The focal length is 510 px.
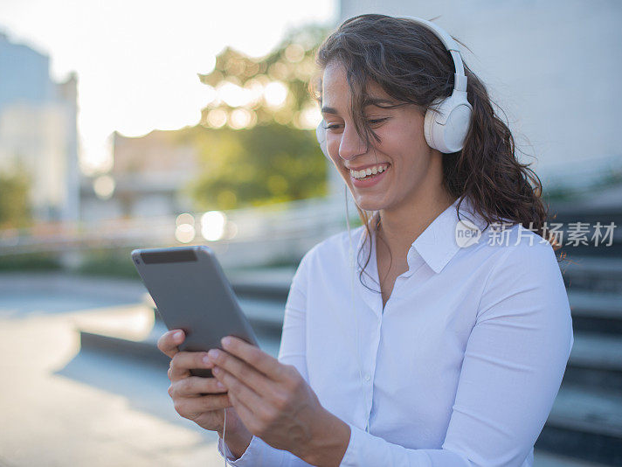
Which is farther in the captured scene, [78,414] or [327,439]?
[78,414]

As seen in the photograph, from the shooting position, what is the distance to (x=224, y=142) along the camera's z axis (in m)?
21.5

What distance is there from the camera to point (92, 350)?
490 centimetres

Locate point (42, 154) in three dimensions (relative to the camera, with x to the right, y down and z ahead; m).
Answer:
(-13.84, -4.08, 25.96)

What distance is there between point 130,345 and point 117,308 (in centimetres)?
291

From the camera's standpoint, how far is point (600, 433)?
2.37m

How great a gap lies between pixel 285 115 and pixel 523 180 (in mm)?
21177

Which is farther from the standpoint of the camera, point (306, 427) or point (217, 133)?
point (217, 133)

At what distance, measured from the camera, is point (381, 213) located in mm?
1489

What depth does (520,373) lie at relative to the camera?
1.04 meters

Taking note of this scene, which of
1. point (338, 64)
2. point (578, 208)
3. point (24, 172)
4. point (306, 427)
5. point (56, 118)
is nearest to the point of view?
point (306, 427)

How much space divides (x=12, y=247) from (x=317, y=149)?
13445 millimetres

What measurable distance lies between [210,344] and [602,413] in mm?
2303

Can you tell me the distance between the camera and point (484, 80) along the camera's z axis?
5.58ft

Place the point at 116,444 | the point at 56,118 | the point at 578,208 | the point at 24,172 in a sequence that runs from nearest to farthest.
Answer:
1. the point at 116,444
2. the point at 578,208
3. the point at 24,172
4. the point at 56,118

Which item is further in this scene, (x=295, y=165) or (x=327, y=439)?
(x=295, y=165)

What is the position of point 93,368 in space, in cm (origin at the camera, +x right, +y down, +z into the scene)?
(-188, 116, 436)

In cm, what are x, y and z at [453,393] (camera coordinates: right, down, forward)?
(32, 36, 116)

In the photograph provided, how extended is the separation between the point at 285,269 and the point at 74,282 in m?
5.05

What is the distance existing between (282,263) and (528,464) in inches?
229

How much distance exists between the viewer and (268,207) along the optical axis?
14.9 metres

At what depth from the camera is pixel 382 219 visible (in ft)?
4.86

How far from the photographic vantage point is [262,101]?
71.5 ft
